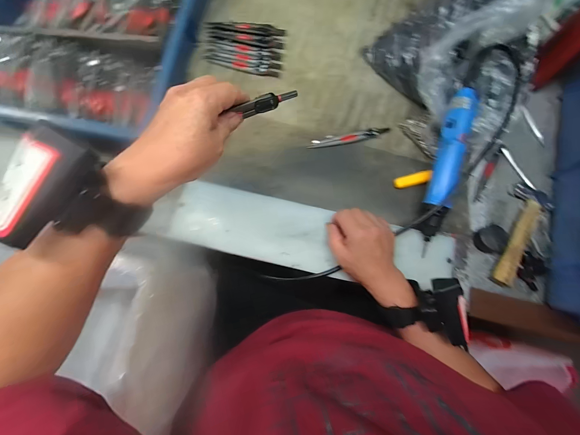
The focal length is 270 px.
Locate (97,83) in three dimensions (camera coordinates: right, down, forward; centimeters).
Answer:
(-28.2, -19.6, 40.1)

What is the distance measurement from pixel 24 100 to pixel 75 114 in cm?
6.5

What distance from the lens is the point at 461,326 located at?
11.92 inches

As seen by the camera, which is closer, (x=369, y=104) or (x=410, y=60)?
(x=410, y=60)

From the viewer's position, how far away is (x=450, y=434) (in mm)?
203

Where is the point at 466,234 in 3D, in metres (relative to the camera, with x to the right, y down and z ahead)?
(0.263, 0.025, 0.409)

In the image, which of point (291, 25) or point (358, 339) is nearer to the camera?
point (358, 339)

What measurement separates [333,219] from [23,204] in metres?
0.302

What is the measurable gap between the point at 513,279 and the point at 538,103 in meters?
0.336

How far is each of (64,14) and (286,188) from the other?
42.2 centimetres

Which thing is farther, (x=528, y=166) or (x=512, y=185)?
(x=528, y=166)

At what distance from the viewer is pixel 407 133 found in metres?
0.443

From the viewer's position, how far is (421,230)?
393mm

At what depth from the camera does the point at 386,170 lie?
43.0 centimetres

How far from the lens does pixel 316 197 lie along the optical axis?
43.9cm

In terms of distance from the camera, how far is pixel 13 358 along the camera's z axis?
17.1cm

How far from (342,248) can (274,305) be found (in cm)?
48.1

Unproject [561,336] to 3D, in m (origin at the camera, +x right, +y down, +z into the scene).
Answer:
(0.373, 0.163, 0.376)

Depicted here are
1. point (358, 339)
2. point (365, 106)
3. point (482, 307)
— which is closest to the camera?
point (358, 339)

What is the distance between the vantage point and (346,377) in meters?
0.269

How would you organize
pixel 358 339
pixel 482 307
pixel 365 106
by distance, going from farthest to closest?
1. pixel 365 106
2. pixel 482 307
3. pixel 358 339

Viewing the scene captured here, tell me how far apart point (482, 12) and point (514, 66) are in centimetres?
9.8

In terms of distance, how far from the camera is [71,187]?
0.529 ft
